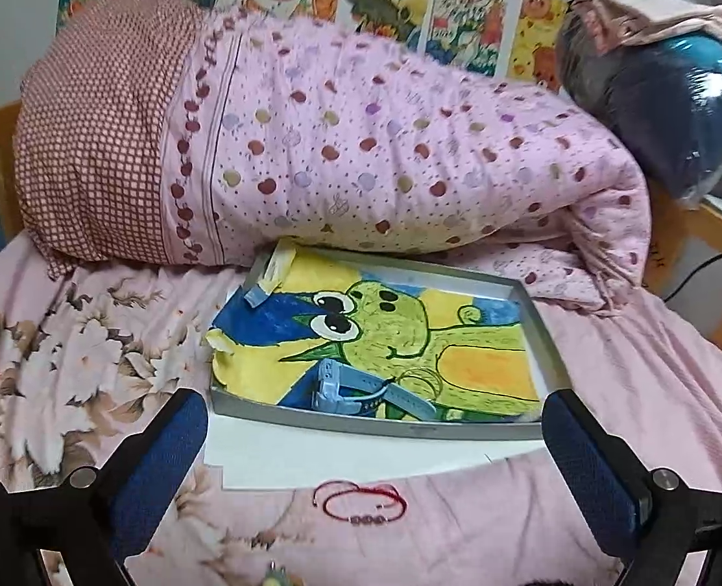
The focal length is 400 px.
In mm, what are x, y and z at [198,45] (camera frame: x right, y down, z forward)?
(-209, -311, 402)

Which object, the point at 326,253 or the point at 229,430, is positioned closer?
the point at 229,430

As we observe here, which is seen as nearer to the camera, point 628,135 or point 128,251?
point 128,251

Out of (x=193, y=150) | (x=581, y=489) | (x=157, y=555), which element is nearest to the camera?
(x=581, y=489)

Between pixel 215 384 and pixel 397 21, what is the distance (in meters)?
1.082

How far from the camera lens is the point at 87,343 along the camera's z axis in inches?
13.53

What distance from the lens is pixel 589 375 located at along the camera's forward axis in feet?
1.375

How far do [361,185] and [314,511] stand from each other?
1.047ft

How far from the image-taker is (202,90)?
393 millimetres

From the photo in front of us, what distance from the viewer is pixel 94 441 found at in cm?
25.8

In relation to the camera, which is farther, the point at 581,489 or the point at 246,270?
the point at 246,270

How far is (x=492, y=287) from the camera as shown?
0.525 meters

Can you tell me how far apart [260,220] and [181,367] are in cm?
18.2

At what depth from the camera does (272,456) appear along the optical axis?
299mm

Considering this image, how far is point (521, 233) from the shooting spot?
55.3 centimetres

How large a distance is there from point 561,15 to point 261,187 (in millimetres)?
1320

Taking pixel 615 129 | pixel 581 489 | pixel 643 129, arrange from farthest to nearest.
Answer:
pixel 615 129
pixel 643 129
pixel 581 489

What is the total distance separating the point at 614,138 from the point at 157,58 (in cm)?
61.5

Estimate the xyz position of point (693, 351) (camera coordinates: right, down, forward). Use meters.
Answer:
(0.484, 0.091, 0.427)

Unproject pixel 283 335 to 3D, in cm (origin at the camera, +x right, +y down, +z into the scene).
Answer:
(-8.2, 4.5, 41.6)

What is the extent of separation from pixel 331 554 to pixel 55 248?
0.454 metres

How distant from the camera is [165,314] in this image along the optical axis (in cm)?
40.2

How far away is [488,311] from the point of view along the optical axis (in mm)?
502
